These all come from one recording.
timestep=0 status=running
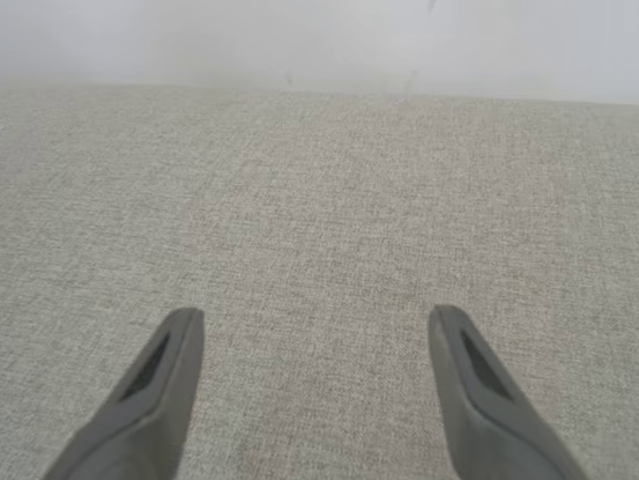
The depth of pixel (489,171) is 23.0 cm.
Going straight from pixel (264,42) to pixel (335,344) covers 35.0 cm.
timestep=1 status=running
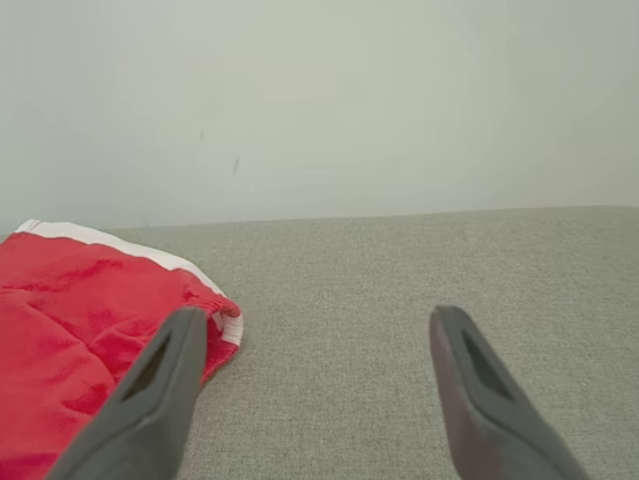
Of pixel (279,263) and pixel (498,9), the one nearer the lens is pixel (279,263).
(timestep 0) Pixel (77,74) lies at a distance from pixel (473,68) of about 34.8 cm.
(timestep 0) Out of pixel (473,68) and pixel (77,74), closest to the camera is pixel (473,68).
